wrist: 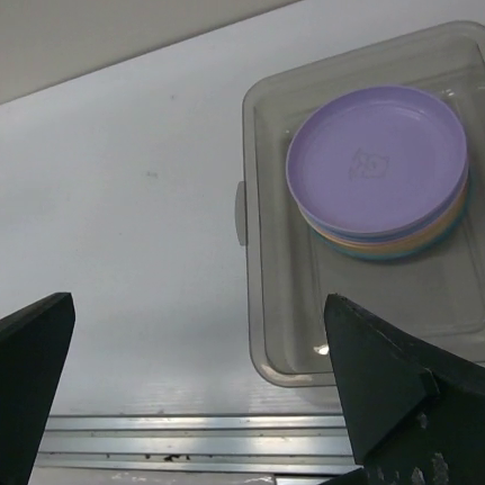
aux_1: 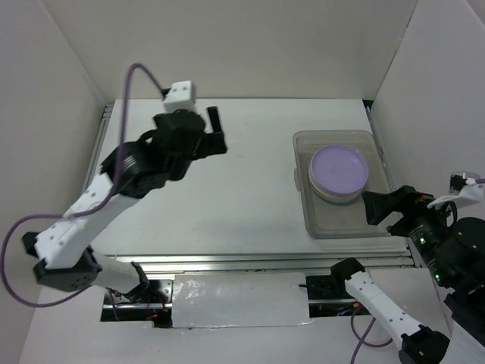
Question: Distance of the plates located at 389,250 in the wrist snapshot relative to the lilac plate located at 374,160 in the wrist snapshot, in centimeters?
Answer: 11 cm

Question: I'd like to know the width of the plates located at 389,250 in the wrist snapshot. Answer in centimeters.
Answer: 20 cm

